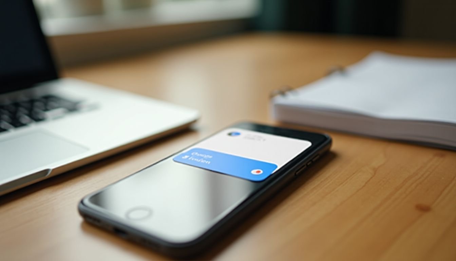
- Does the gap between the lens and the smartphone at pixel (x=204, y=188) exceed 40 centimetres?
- nope
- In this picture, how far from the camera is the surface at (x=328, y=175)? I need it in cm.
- around 35.5 centimetres
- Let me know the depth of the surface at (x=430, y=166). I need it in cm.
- around 36.3 centimetres
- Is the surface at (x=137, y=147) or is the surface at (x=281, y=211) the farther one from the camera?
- the surface at (x=137, y=147)
